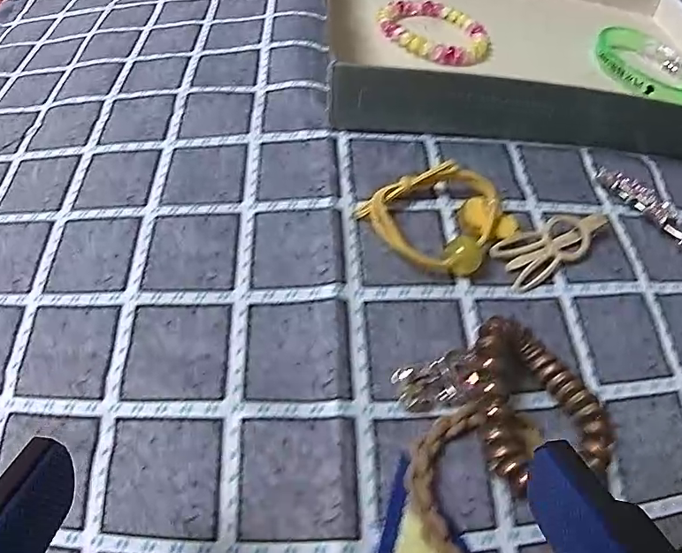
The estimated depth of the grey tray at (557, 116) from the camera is 0.234 m.
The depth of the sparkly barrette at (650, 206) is 0.221 m.
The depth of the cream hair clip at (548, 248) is 0.201 m.
